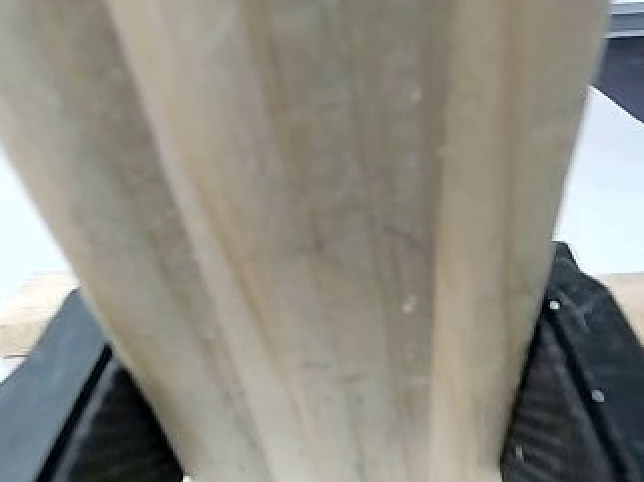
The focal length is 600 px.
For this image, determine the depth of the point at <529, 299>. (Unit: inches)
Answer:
Around 2.5 in.
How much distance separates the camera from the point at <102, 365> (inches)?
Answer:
About 2.4 in from the camera.
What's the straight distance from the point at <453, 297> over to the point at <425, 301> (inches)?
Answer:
Roughly 0.1 in.
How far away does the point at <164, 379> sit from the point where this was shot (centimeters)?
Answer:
6.6 cm, roughly.
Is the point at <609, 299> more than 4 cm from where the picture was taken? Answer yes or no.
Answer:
yes
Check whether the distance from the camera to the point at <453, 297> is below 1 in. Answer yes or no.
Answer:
no
